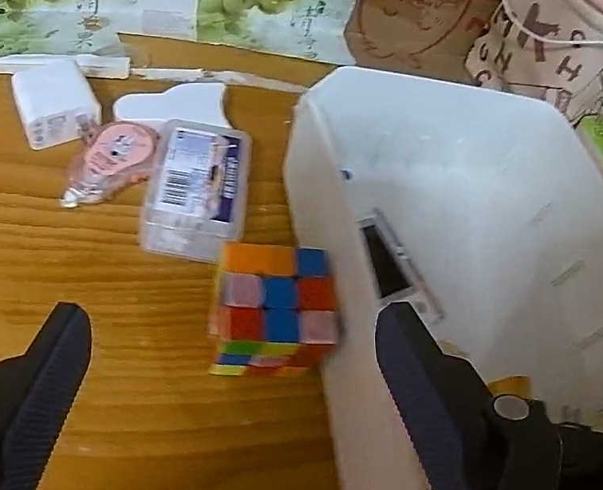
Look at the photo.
lens-to-spot at pixel column 546, row 223 distance	386 mm.
true distance the spot at pixel column 264, row 227 to the spot at pixel column 159, row 296	87 mm.
est. distance the spot at pixel column 546, row 223 to the spot at pixel column 100, row 314	353 mm.
the spot at pixel column 430, row 451 depth (from camera)	87 mm.
depth of the spot at pixel column 100, row 314	258 mm.
the spot at pixel column 264, row 227 depth	326 mm.
the spot at pixel column 100, row 286 depth from viewpoint	267 mm.
